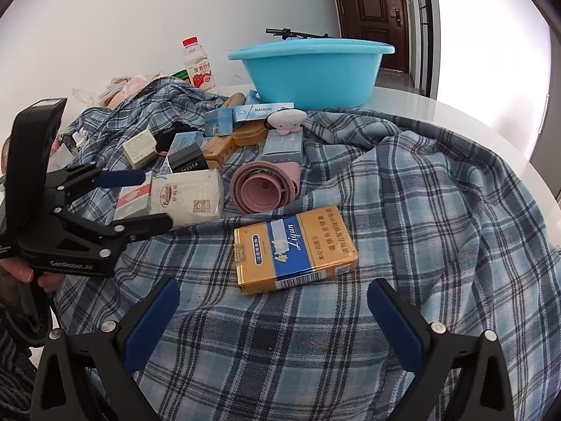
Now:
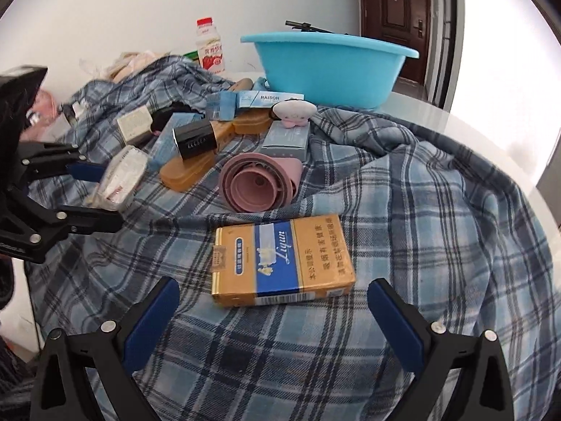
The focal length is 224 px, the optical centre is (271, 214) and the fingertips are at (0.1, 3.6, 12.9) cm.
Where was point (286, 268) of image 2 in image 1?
[299, 253]
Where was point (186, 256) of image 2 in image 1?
[208, 259]
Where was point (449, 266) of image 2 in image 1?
[441, 237]
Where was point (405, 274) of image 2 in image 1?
[401, 248]
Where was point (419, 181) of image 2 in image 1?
[405, 167]
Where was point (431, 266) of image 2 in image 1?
[424, 239]
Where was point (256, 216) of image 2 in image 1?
[266, 215]
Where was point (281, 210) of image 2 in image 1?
[287, 207]
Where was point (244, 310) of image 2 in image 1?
[267, 296]
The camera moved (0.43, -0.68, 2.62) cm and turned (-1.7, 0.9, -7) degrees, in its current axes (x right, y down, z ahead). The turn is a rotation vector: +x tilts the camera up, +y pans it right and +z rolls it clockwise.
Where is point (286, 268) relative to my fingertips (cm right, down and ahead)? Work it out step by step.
Same point in image 1: (299, 253)
Lens distortion: small
With the camera's turn undone = (299, 253) rotated by (1.7, -0.9, 7) degrees = (291, 249)
Parallax in y = 249 - 268 = -19 px
Pixels from centre = 249 - 214 = 35 px
Depth = (focal length * move down - pixels from centre * move ahead) / parallax = (224 * (-0.68) - 35 * 2.62) / (-19) = (-152.32 - 91.7) / (-19) = -244.02 / (-19) = 12.8 cm
Right of the camera = (x - centre x) * depth / focal length = (286 - 271) * 12.8 / 224 = 0.9 cm
Down from the camera = (y - centre y) * depth / focal length = (268 - 214) * 12.8 / 224 = 3.1 cm
From the fingertips = (right, down, depth) - fingertips = (0.9, 3.1, 12.8) - (0.1, 3.6, 12.9) = (0.8, -0.5, -0.1) cm
Between the fingers? yes
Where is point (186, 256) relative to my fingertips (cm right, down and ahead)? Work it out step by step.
Same point in image 1: (208, 259)
Lens distortion: too large to triangulate
Depth by eye: about 16.6 cm
Right of the camera: about -6.7 cm
Down from the camera: about 3.3 cm
From the fingertips = (right, down, depth) - fingertips = (-6.7, 3.3, 16.6) - (0.1, 3.6, 12.9) = (-6.8, -0.3, 3.7) cm
Between the fingers? no
